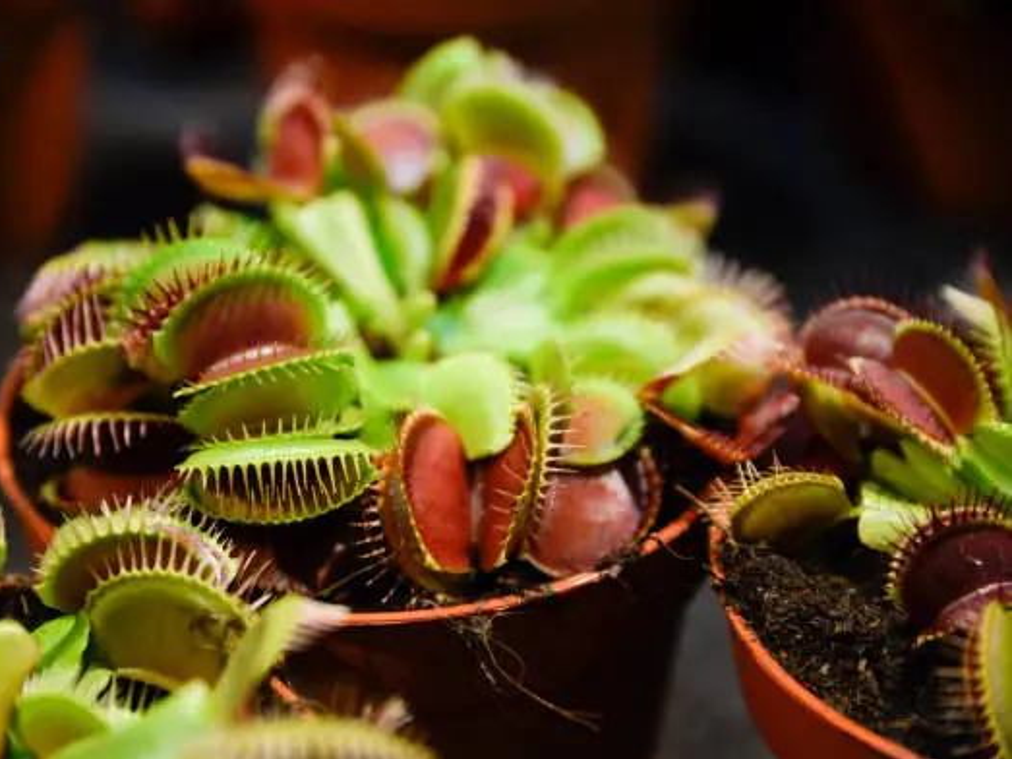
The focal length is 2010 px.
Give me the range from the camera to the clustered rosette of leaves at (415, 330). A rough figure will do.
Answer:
around 28 cm
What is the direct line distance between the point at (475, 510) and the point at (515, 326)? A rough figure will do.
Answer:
around 3 cm
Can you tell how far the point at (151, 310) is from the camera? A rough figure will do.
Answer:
around 24 cm
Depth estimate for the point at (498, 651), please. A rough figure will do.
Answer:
around 24 cm
